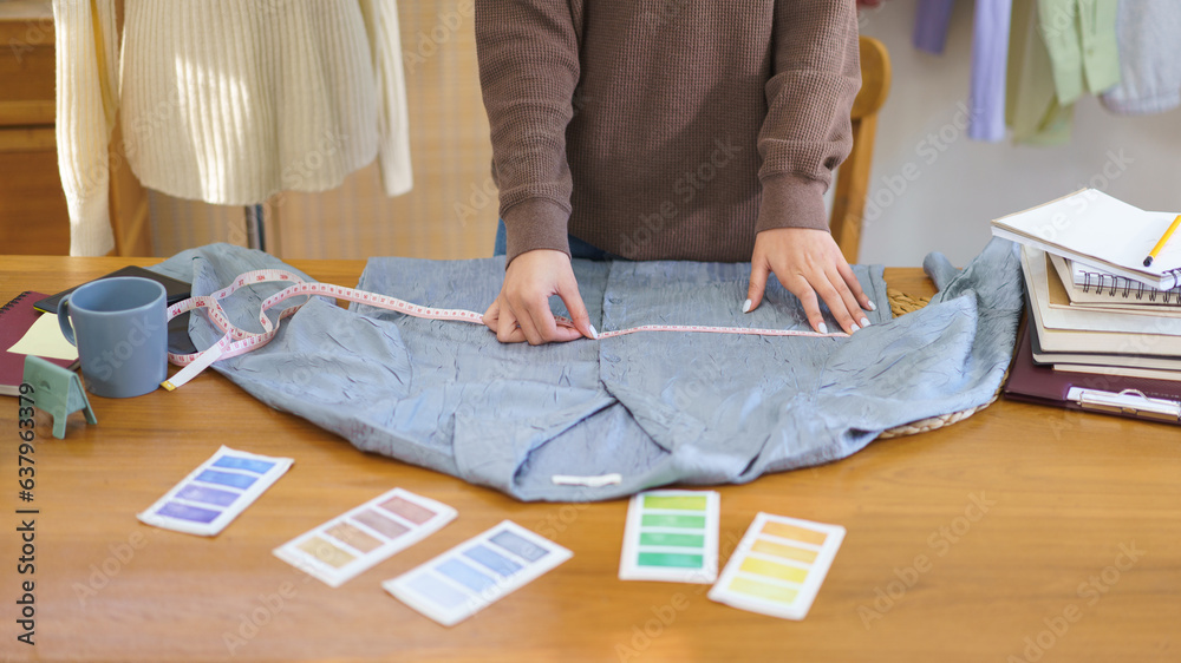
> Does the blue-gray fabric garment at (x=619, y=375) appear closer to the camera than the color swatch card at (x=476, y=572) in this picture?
nope
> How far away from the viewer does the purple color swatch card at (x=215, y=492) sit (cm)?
114.7cm
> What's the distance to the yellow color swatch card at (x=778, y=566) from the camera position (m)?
1.060m
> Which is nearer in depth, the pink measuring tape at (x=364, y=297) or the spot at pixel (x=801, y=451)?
the spot at pixel (x=801, y=451)
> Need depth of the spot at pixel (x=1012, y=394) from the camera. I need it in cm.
132.7cm
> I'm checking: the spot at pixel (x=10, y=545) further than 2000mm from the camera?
nope
